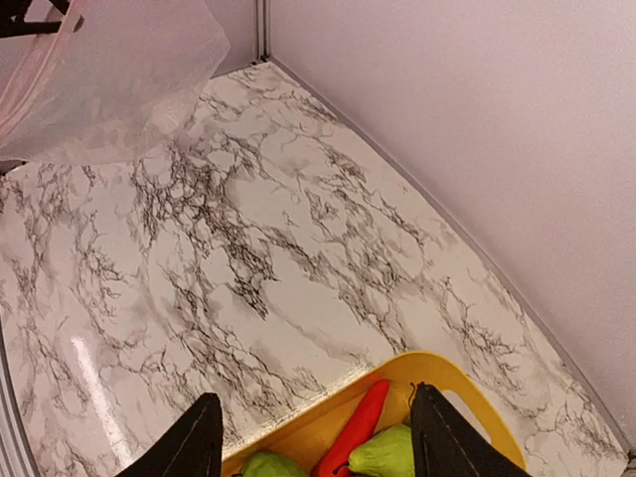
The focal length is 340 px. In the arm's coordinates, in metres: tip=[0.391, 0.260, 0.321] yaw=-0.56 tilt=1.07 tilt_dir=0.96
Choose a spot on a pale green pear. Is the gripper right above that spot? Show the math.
Pale green pear: at (385, 456)
Spot straight below the gripper: (289, 436)
Gap right in the picture ~ 0.090 m
Gap up in the picture ~ -0.026 m
Picture right, in the arm's axes = (cos(yaw), sin(yaw)) = (cos(-0.56), sin(-0.56)) = (0.847, -0.531)
Picture up, in the arm's axes = (-sin(yaw), cos(yaw)) = (0.531, 0.847)
Move = gap right * picture right + gap up * picture up = 0.090 * (0.847, -0.531) + (-0.026) * (0.531, 0.847) = (0.062, -0.070) m
Target = tip + move = (0.391, 0.260) + (0.062, -0.070) = (0.453, 0.190) m
Length of the move = sqrt(0.062**2 + (-0.070)**2) = 0.094 m
Lined up (within 0.02 m)? 0.094 >= 0.02, so no
